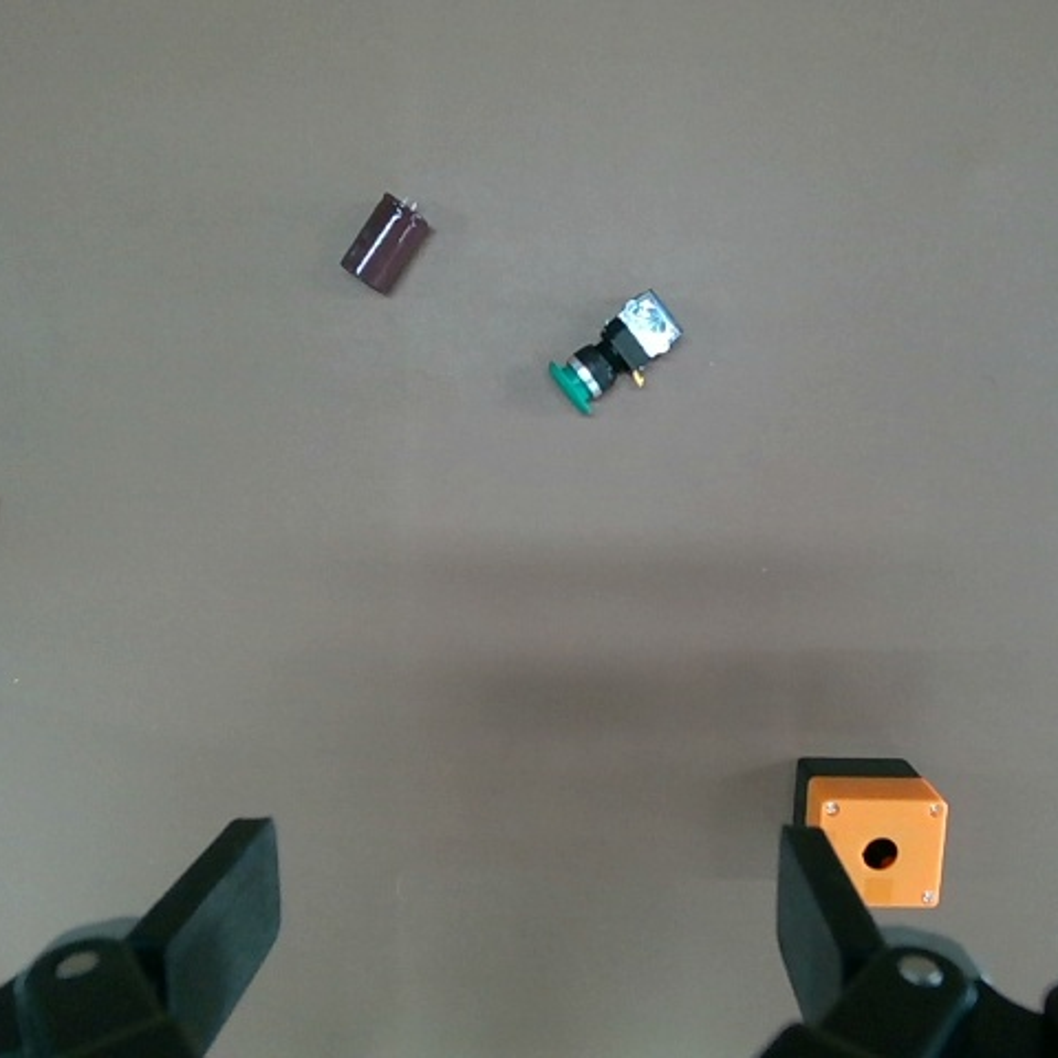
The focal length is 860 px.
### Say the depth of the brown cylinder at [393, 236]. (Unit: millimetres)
501 millimetres

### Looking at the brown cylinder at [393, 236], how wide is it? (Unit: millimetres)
31 millimetres

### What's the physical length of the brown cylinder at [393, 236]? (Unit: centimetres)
5.4 centimetres

